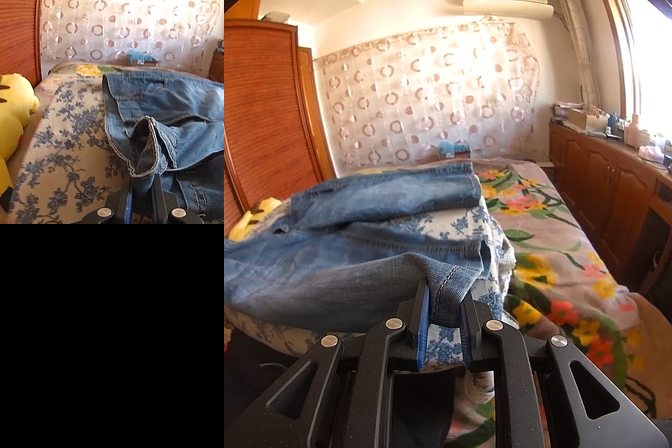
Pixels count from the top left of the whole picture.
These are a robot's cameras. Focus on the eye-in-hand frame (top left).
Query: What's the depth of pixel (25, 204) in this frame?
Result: 17.7 cm.
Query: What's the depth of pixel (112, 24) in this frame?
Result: 192.8 cm.
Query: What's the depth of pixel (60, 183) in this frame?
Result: 21.1 cm.
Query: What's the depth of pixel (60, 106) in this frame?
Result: 37.9 cm.
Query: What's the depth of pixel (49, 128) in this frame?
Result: 31.1 cm.
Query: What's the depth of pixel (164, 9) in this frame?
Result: 181.7 cm.
